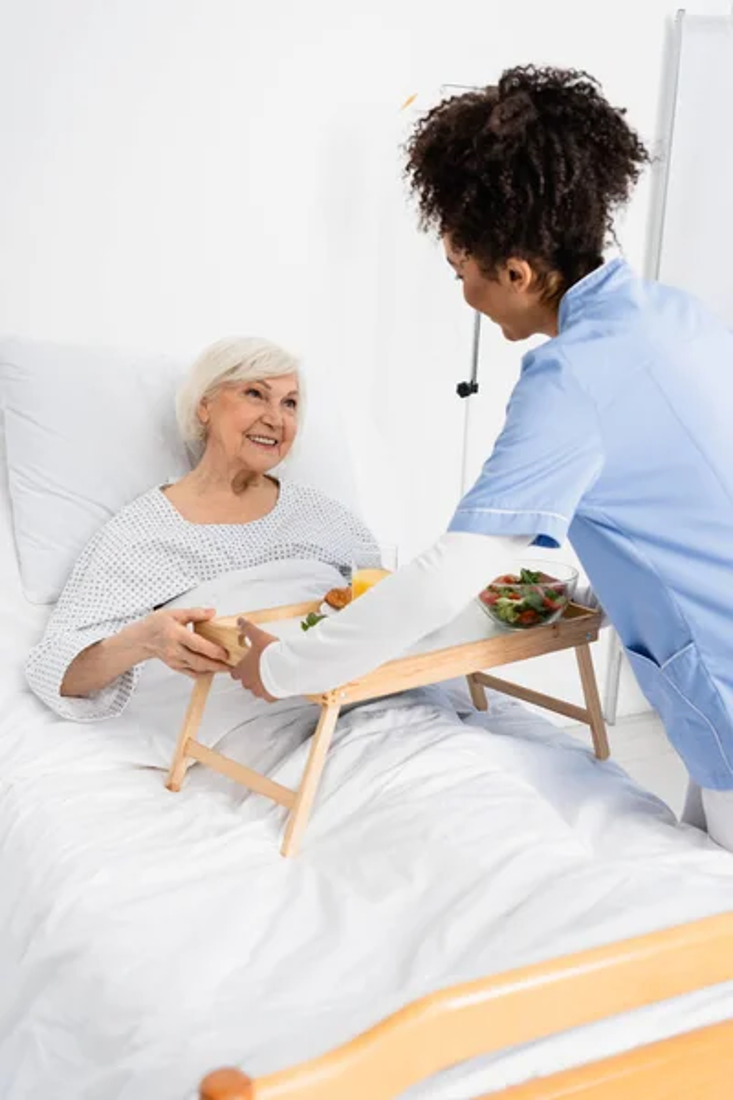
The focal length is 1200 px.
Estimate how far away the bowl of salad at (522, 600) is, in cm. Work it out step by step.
Endpoints: (481, 605), (577, 576)
Physical span ~ 14.6 cm
Apparent span = sqrt((577 - 481)**2 + (605 - 576)**2) = 100 px
Depth = focal length * physical span / apparent span = 1200 * 14.6 / 100 = 175.2 cm
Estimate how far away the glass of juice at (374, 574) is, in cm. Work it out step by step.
Endpoints: (350, 587), (398, 553)
Physical span ~ 9.9 cm
Apparent span = sqrt((398 - 350)**2 + (587 - 553)**2) = 59 px
Depth = focal length * physical span / apparent span = 1200 * 9.9 / 59 = 201.4 cm
